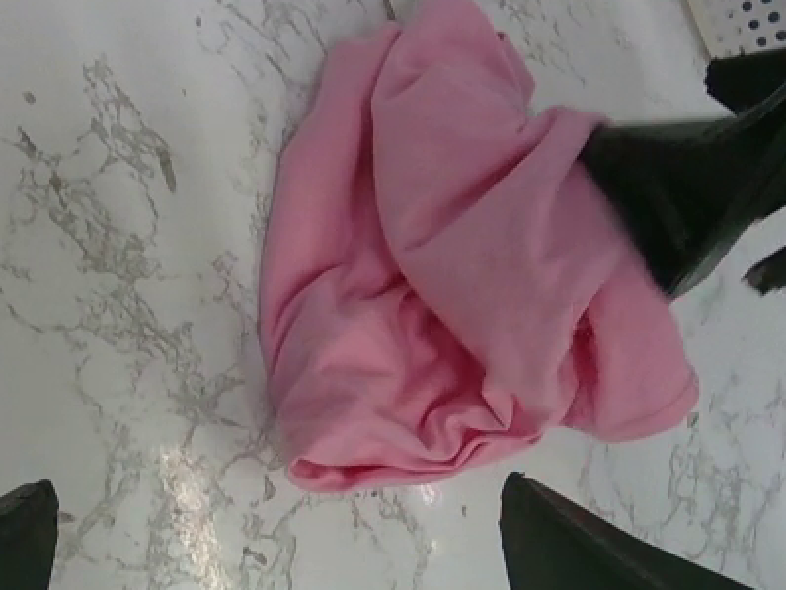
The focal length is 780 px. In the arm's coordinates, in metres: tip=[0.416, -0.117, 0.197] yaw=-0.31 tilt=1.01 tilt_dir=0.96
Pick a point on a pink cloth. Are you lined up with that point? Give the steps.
Pink cloth: pixel (459, 298)
Going straight down, the gripper lands at: (88, 470)
Gap right in the image ≈ 0.135 m
Gap up in the image ≈ 0.070 m
Image right, in the arm's axes = (cos(yaw), sin(yaw)) = (cos(-0.31), sin(-0.31)) = (0.952, -0.305)
Image up, in the arm's axes = (-sin(yaw), cos(yaw)) = (0.305, 0.952)
Move = gap right × image right + gap up × image up = 0.135 × (0.952, -0.305) + 0.070 × (0.305, 0.952) = (0.150, 0.025) m
Goal = tip + move = (0.416, -0.117) + (0.150, 0.025) = (0.566, -0.092) m
Length of the move = √(0.150² + 0.025²) = 0.152 m
Lined up (within 0.02 m)? 0.152 ≥ 0.02, so no
